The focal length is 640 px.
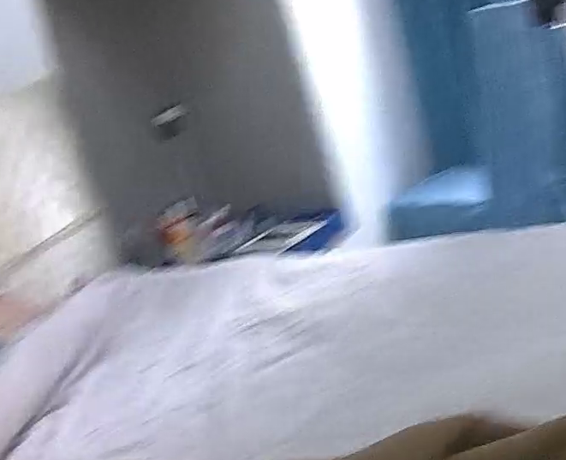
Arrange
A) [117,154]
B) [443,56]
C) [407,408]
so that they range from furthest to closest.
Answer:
[443,56] > [117,154] > [407,408]

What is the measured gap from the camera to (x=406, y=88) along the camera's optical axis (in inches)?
95.21

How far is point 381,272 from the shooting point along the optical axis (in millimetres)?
991

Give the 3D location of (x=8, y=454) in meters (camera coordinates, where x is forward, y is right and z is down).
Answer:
(0.835, -0.418, 0.306)

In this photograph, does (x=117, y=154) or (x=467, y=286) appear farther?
(x=117, y=154)

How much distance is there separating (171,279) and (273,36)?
0.868 meters

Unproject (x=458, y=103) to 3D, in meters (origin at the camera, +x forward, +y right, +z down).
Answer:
(2.425, 0.674, -0.516)

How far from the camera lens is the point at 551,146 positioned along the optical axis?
190.3 centimetres

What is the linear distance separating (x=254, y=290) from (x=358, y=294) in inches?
8.24

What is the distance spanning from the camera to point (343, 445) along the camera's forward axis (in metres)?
0.614

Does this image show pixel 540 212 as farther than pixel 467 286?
Yes

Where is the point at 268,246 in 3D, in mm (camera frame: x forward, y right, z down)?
(1684, -39, 42)

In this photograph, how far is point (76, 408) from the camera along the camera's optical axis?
3.033 feet

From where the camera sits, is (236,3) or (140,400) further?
(236,3)

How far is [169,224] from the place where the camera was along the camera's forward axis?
1.828 m

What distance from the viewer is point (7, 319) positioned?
1.183m

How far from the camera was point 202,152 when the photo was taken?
6.493 ft

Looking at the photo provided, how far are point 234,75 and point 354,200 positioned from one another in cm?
52.3

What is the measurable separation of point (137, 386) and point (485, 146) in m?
1.254

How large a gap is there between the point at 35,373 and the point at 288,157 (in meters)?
1.124

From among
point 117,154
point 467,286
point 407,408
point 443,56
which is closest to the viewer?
point 407,408

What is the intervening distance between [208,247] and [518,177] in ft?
3.018

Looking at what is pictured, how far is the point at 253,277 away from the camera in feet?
3.685
